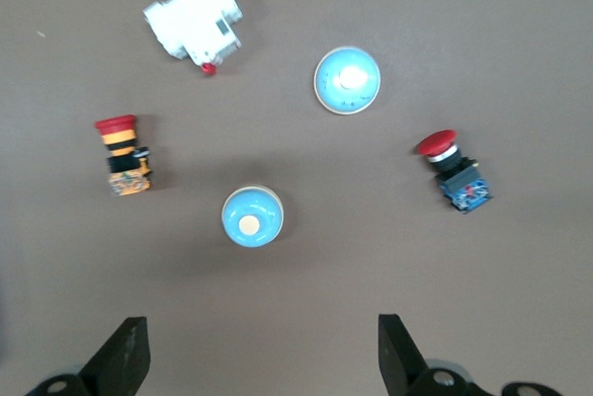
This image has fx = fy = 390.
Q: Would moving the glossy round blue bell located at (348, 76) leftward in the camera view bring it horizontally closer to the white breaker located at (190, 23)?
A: yes
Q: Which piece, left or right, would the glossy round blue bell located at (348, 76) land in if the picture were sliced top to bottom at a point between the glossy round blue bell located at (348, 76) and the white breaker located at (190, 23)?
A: right
